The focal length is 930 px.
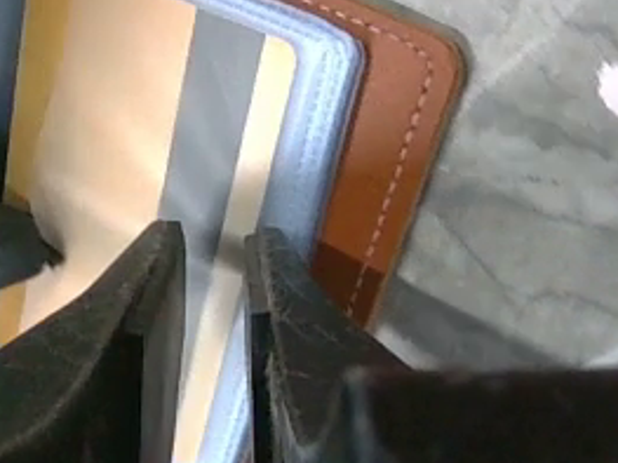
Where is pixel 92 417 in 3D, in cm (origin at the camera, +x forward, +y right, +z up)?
(7.6, -1.8, -1.5)

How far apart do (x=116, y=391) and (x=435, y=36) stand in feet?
0.230

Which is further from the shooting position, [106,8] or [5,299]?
[5,299]

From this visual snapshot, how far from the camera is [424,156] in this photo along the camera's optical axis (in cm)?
13.6

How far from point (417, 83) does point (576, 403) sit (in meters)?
0.101

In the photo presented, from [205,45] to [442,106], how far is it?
3.9 centimetres

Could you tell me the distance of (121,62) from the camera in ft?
0.496

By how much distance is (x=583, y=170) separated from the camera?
0.125m

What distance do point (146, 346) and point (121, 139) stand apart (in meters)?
0.066

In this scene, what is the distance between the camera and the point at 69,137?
0.162 metres

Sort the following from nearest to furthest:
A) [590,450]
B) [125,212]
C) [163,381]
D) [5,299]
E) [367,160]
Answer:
[590,450], [163,381], [367,160], [125,212], [5,299]

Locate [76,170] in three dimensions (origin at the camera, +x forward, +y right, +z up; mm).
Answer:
(164, -42, 11)

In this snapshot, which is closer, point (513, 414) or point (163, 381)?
point (513, 414)

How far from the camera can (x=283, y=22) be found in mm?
136

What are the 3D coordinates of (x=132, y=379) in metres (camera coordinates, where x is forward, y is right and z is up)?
(0.092, -0.017, -0.014)

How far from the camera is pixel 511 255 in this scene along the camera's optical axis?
0.136 m

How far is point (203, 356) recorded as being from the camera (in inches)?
6.57

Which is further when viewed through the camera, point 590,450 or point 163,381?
point 163,381

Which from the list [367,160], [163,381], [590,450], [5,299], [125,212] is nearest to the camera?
[590,450]

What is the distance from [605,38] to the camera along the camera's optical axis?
118mm

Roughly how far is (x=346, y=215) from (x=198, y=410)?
5.2cm

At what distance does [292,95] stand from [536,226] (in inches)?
1.58

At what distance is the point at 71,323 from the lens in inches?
3.96
